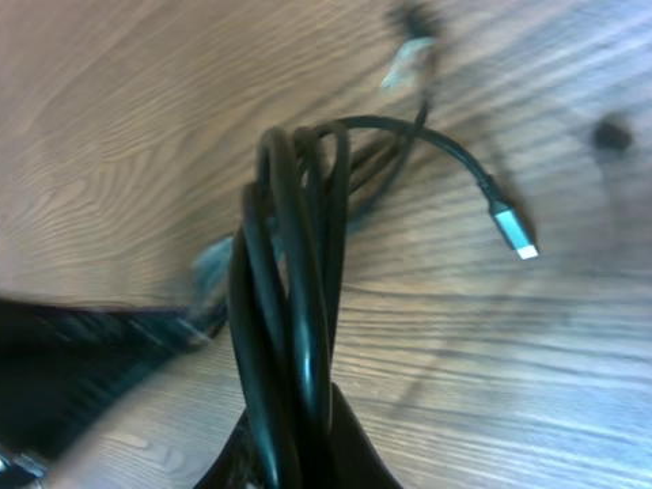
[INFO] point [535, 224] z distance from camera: 7.6 inches
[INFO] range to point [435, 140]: 8.3 inches
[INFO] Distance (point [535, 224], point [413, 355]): 3.8 inches
